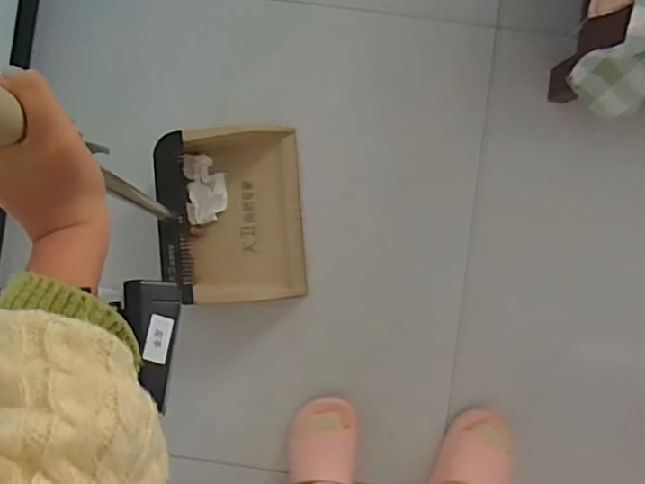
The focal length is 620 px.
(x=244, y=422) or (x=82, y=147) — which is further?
(x=244, y=422)

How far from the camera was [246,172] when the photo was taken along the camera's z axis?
106.8cm

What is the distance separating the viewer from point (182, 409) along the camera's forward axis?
41.00 inches

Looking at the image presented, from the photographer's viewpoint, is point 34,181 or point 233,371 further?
point 233,371

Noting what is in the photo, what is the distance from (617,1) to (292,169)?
0.521 m

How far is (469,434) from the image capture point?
3.547ft

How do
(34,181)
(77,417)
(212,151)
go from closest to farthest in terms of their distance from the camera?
(77,417) < (34,181) < (212,151)

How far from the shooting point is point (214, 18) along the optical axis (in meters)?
1.164

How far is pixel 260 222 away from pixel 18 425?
0.854 metres

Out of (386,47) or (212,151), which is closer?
(212,151)

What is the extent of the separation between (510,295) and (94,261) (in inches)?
41.84

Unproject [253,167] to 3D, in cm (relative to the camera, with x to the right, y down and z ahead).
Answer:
(-12.2, -12.9, 106.9)

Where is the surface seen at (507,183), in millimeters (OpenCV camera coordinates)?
(342, -110, 1219)

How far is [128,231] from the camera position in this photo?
3.080 ft

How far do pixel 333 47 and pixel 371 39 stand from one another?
0.075 m

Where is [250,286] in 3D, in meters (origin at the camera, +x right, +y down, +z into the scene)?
(-0.127, 0.077, 1.073)

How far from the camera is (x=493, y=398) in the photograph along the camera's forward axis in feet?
4.233

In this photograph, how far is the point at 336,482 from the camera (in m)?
1.009

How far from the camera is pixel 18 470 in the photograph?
0.740 feet

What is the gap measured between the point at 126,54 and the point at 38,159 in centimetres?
91.7

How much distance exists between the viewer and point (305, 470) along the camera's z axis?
1.003 m

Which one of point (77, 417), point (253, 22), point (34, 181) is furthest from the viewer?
point (253, 22)

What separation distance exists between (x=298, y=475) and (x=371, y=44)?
79.7 cm
